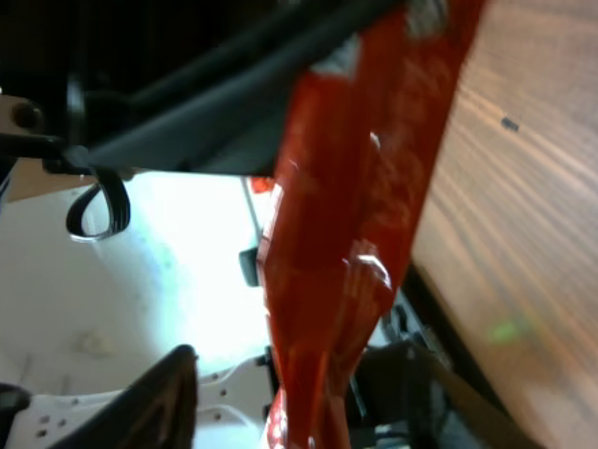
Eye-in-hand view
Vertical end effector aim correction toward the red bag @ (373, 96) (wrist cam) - up
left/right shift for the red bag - right 1.2 cm
